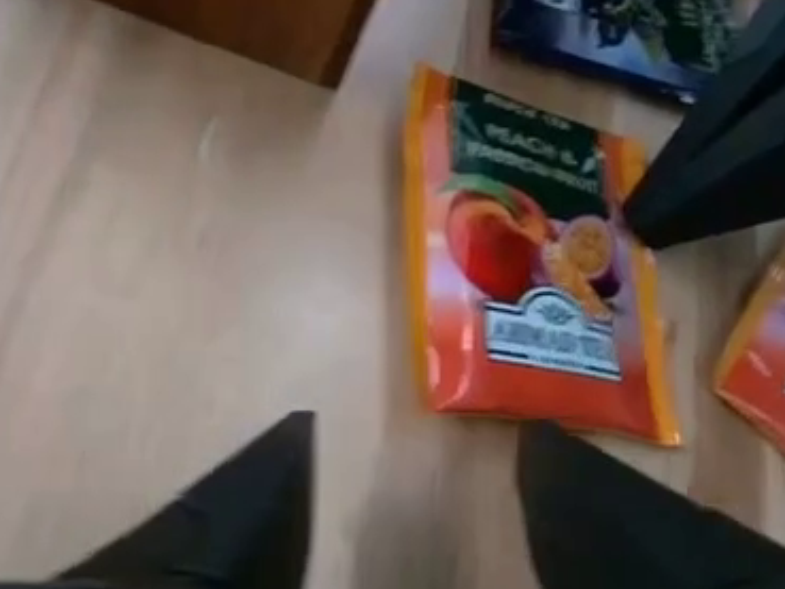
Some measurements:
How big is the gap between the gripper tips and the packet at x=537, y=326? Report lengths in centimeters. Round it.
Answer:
The packet at x=537, y=326 is 4 centimetres away.
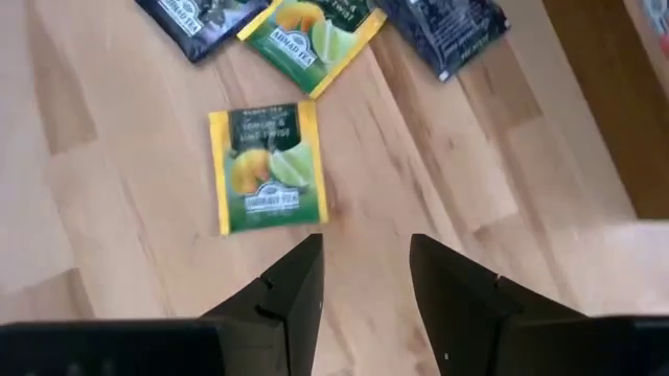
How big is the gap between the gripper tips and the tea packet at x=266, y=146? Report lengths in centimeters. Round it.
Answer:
The tea packet at x=266, y=146 is 12 centimetres away.
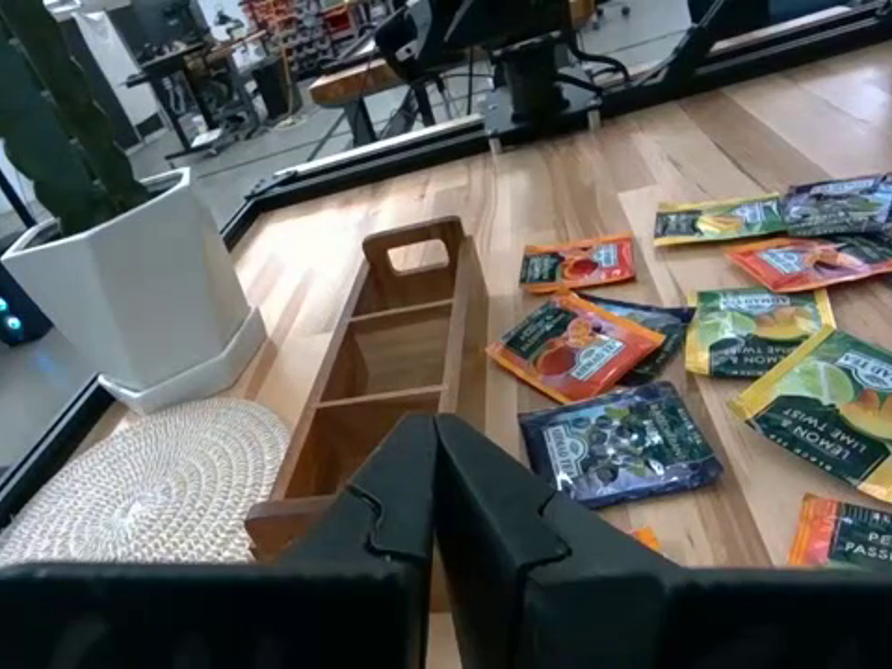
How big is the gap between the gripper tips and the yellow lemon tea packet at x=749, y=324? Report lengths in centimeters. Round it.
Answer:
The yellow lemon tea packet at x=749, y=324 is 27 centimetres away.
